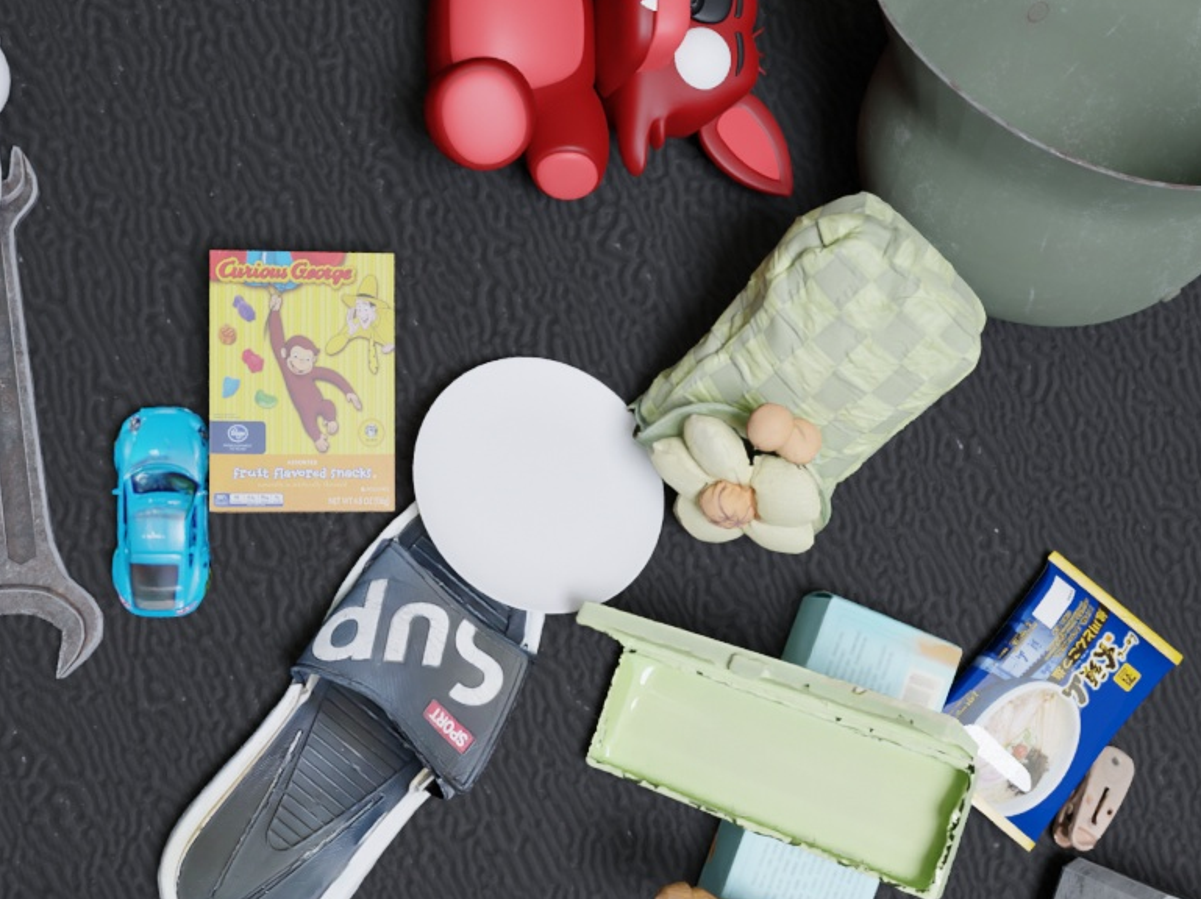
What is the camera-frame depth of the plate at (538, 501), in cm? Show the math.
Edge pixels: (535, 357), (535, 613)
Actual span across the line of sight ≈ 13.0 cm
Span in the image = 613 − 357 = 256 px
Focal length ≈ 1430 px
Distance = focal length × actual span ÷ span in the image = 1430 × 13.0 ÷ 256 = 72.6 cm
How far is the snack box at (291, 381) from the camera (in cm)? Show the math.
Edge pixels: (301, 252), (301, 513)
Actual span across the line of sight ≈ 13.0 cm
Span in the image = 513 − 252 = 261 px
Distance = focal length × actual span ÷ span in the image = 1430 × 13.0 ÷ 261 = 71.2 cm
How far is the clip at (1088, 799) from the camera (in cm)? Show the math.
Edge pixels: (1127, 754), (1062, 848)
Actual span across the line of sight ≈ 6.2 cm
Span in the image = √((1127 − 1062)² + (848 − 754)²) = 114 px
Distance = focal length × actual span ÷ span in the image = 1430 × 6.2 ÷ 114 = 77.8 cm
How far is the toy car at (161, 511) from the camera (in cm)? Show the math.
Edge pixels: (161, 406), (161, 617)
Actual span across the line of sight ≈ 10.4 cm
Span in the image = 617 − 406 = 211 px
Distance = focal length × actual span ÷ span in the image = 1430 × 10.4 ÷ 211 = 70.5 cm
